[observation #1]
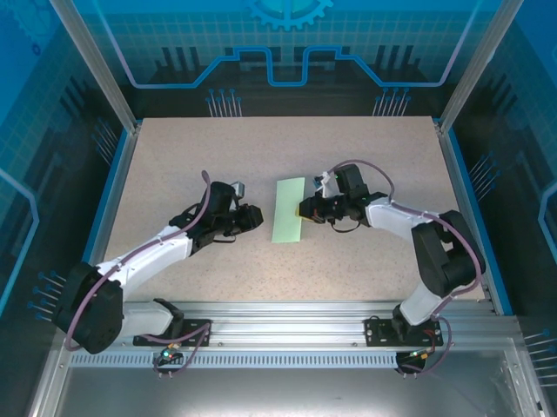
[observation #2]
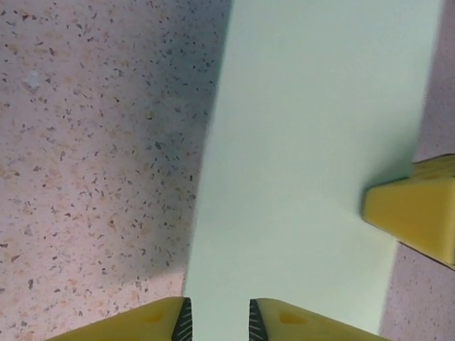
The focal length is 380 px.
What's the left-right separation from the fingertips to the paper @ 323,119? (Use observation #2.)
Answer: Right by 0.044 m.
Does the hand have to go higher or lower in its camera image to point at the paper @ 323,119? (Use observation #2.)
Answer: Up.
